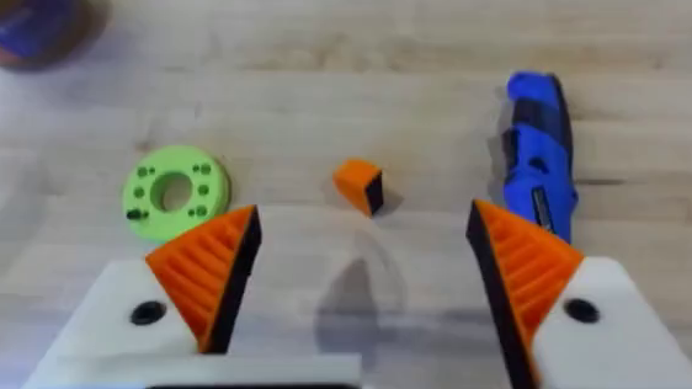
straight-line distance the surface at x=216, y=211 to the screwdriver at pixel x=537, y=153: 26.7 centimetres
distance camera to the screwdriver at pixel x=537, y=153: 34.9 centimetres
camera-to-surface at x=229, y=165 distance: 41.5 centimetres
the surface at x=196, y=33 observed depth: 46.3 centimetres
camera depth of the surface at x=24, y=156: 44.0 centimetres
